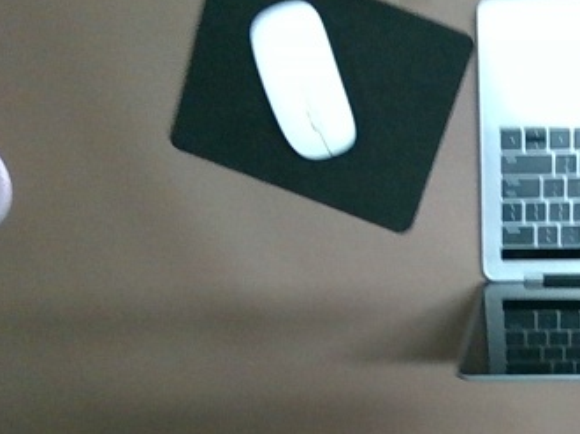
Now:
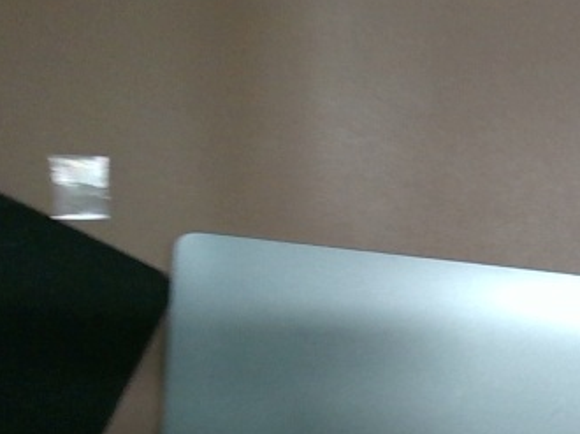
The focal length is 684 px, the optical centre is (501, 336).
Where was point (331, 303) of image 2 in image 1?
[574, 37]
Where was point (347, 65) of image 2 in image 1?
out of view
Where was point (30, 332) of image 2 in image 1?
[394, 84]
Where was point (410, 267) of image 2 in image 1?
out of view
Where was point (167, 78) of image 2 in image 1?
out of view
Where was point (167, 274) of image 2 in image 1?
[470, 35]
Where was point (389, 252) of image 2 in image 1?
out of view
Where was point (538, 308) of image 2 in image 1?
out of view
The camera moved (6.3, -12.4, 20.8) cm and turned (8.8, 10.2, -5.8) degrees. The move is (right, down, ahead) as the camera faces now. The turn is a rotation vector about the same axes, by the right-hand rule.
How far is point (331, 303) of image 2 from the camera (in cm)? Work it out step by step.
Same point in image 1: (574, 37)
Lens distortion: small
Corrected for the turn = (574, 37) rotated by (-8.8, -10.2, 5.8) degrees = (474, 159)
Disparity in y = 159 - 303 = -144 px
Pixels from centre = 159 - 336 = -177 px
Depth = (focal length * move down - pixels from centre * move ahead) / disparity = (684 * (-12.4) - (-177) * 20.8) / (-144) = (-8481.6 - (-3681.6)) / (-144) = -4800 / (-144) = 33.3 cm
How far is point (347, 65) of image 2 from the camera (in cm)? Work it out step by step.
Same point in image 1: out of view, so can't triangulate
Estimated depth: about 32.5 cm
